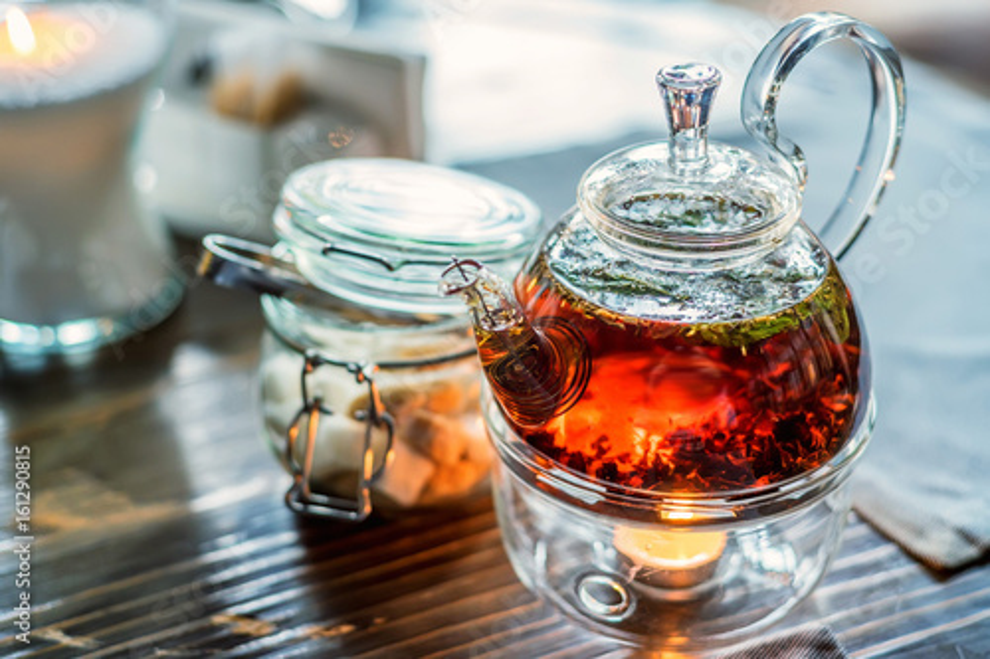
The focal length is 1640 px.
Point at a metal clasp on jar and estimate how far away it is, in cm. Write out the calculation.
Pixel: (309, 446)
Edges: (327, 515), (343, 363)
Size in the image = √((343 − 327)² + (515 − 363)²) = 153 px
Real size ≈ 5.8 cm
Depth = focal length × real size ÷ size in the image = 1640 × 5.8 ÷ 153 = 62.2 cm
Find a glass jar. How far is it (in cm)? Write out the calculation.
Pixel: (383, 333)
Edges: (359, 519), (402, 163)
Size in the image = √((402 − 359)² + (519 − 163)²) = 359 px
Real size ≈ 13.4 cm
Depth = focal length × real size ÷ size in the image = 1640 × 13.4 ÷ 359 = 61.2 cm
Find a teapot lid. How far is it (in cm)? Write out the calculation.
Pixel: (690, 187)
Edges: (585, 173), (798, 200)
Size in the image = √((798 − 585)² + (200 − 173)²) = 215 px
Real size ≈ 7.0 cm
Depth = focal length × real size ÷ size in the image = 1640 × 7.0 ÷ 215 = 53.4 cm
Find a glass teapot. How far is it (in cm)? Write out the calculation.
Pixel: (684, 365)
Edges: (612, 632), (796, 20)
Size in the image = √((796 − 612)² + (632 − 20)²) = 639 px
Real size ≈ 20.7 cm
Depth = focal length × real size ÷ size in the image = 1640 × 20.7 ÷ 639 = 53.1 cm
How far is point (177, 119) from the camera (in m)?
0.809
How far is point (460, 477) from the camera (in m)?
0.623
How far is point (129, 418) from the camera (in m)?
0.704
